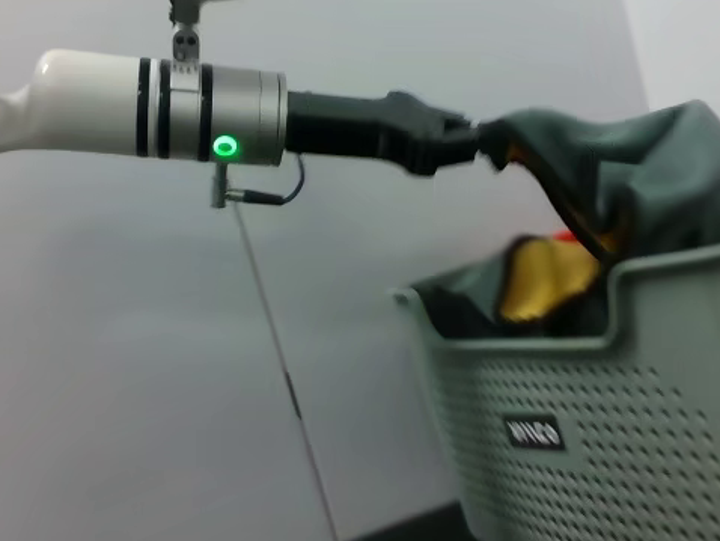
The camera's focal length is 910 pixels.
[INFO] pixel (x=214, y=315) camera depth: 0.74 m
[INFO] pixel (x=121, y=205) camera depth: 0.73 m
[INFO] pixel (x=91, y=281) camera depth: 0.72 m
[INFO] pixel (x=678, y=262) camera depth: 0.41 m
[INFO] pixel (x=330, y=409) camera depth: 0.77 m
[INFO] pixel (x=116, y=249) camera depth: 0.73 m
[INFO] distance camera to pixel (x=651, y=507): 0.47 m
